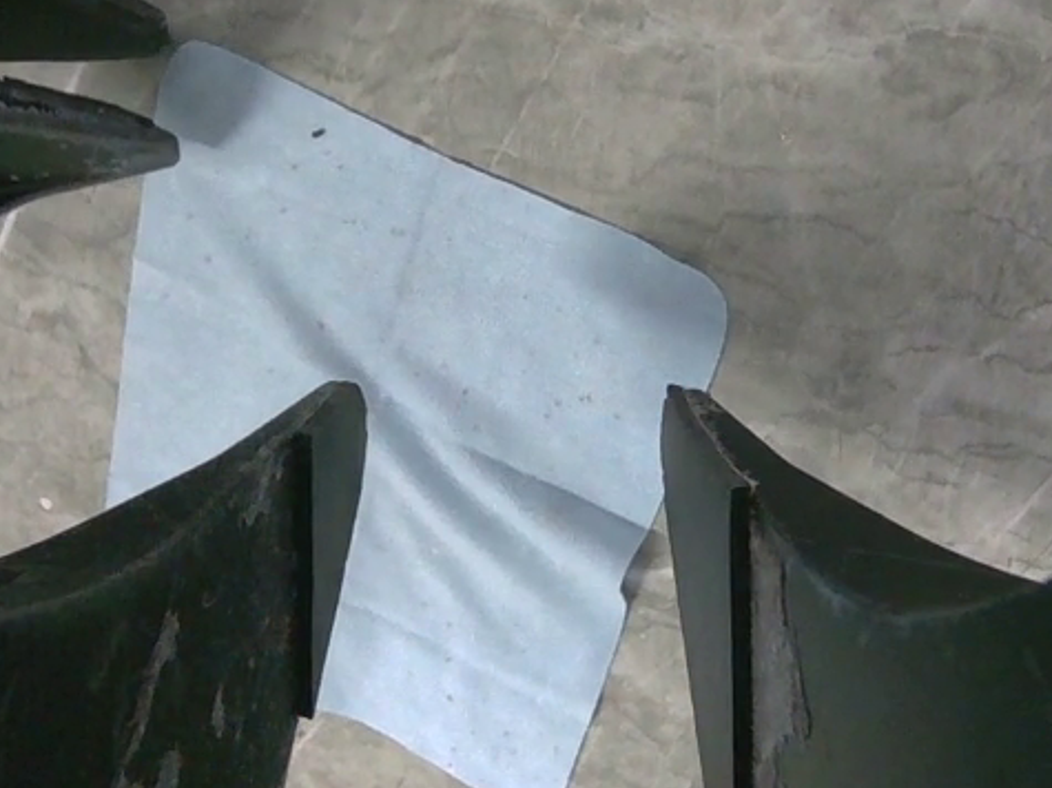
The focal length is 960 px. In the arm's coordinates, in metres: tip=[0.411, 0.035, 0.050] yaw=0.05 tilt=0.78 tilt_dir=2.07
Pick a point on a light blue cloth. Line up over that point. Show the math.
Light blue cloth: pixel (353, 260)
Where the gripper would land: (602, 349)
Gap right in the picture ≈ -0.055 m
Gap up in the picture ≈ 0.014 m
Picture right, in the arm's axes = (cos(yaw), sin(yaw)) = (cos(0.05), sin(0.05)) = (0.999, 0.050)
Picture up, in the arm's axes = (-sin(yaw), cos(yaw)) = (-0.050, 0.999)
Move = gap right · picture right + gap up · picture up = -0.055 · (0.999, 0.050) + 0.014 · (-0.050, 0.999) = (-0.056, 0.011) m
New position = tip + move = (0.411, 0.035) + (-0.056, 0.011) = (0.355, 0.046) m
Length of the move = √((-0.056)² + 0.011²) = 0.057 m
Already lined up (within 0.02 m)? 0.057 ≥ 0.02, so no
